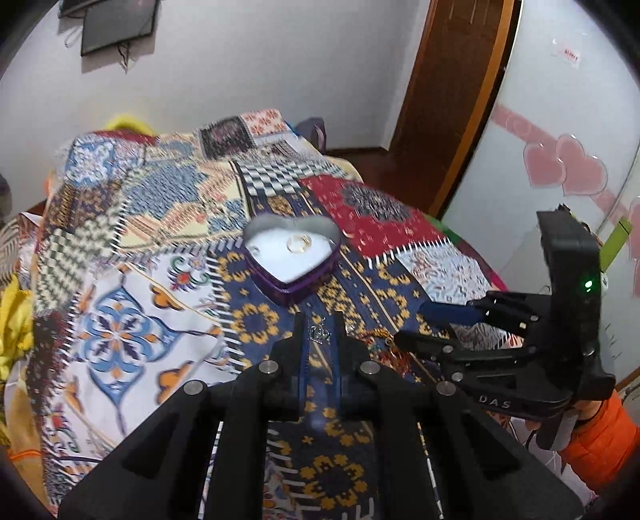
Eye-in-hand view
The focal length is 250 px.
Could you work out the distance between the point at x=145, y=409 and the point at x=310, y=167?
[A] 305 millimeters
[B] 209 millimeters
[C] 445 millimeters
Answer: [C] 445 millimeters
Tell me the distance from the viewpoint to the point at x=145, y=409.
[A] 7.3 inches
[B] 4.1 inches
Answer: [B] 4.1 inches
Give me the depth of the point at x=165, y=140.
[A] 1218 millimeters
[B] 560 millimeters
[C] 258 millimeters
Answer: [B] 560 millimeters
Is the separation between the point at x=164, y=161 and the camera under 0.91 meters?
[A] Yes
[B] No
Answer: [A] Yes
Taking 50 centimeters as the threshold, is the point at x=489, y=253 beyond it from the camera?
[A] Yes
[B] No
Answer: [A] Yes
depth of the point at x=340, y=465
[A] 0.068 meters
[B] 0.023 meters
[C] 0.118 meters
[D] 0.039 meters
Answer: [C] 0.118 meters
